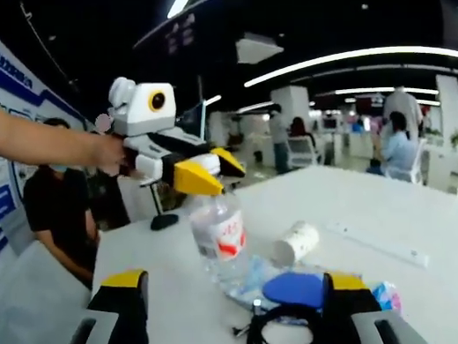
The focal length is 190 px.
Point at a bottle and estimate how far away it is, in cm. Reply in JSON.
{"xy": [215, 215], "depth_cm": 18.8}
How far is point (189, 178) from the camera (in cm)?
16.4
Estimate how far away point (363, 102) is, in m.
2.35
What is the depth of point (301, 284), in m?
0.27
